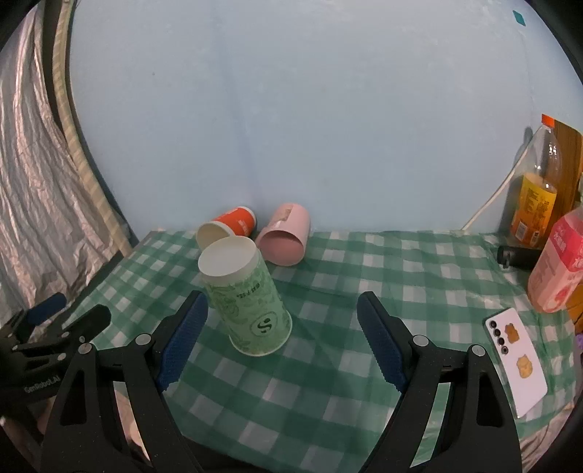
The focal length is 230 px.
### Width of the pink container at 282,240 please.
0.07 m.

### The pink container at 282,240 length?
0.11 m.

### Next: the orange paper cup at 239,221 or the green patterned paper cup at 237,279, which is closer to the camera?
The green patterned paper cup.

